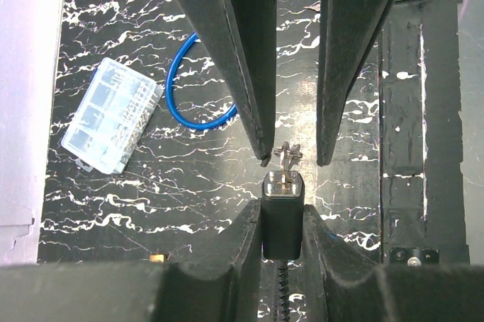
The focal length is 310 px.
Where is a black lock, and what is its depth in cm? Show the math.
Location: (283, 223)
Endpoints: (261, 200), (303, 202)
Size in pixels = sqrt((303 - 261)**2 + (202 - 200)**2) = 42 px
Real size ~ 1.7 cm
Depth = focal length * real size / size in pixels = 310 * 1.7 / 42 = 12.5 cm
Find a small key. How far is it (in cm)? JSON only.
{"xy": [286, 158], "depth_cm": 13.0}
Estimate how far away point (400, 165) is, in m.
0.489
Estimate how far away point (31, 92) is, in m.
0.662
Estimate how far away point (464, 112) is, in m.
0.471
